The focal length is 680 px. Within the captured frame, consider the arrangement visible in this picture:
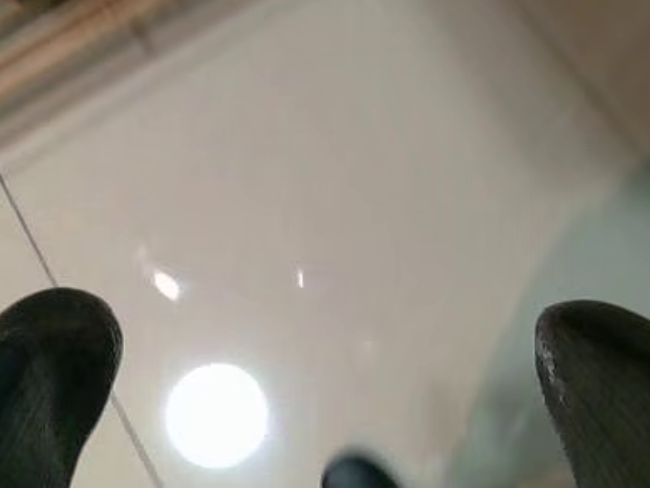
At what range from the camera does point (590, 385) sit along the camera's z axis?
0.291 feet

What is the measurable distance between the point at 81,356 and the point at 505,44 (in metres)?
0.844

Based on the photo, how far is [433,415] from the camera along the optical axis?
2.224ft

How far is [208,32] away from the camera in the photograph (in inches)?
30.47

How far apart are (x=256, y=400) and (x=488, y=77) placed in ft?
1.540

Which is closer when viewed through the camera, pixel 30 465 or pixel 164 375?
pixel 30 465

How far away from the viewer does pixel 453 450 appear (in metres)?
0.669

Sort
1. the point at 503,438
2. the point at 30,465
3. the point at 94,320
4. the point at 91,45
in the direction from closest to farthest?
1. the point at 30,465
2. the point at 94,320
3. the point at 503,438
4. the point at 91,45

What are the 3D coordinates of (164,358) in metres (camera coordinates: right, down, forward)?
(-0.169, 0.120, 0.698)

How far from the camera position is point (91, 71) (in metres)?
0.769

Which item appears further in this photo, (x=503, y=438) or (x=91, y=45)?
(x=91, y=45)

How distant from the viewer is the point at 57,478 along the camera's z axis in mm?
79

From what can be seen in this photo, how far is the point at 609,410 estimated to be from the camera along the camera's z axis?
0.276ft

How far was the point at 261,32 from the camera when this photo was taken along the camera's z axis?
2.554 feet

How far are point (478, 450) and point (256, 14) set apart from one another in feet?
1.739

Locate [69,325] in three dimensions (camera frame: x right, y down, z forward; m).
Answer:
(-0.032, 0.010, 0.083)

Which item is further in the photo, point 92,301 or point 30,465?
point 92,301

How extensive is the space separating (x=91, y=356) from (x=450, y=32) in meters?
0.815

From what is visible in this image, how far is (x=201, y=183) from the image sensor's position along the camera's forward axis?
2.416 ft

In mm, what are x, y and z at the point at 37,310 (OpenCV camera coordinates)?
(-37, 8, 83)

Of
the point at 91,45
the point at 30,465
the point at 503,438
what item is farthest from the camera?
the point at 91,45

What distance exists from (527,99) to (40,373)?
0.832 meters

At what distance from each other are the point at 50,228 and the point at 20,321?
0.705 meters
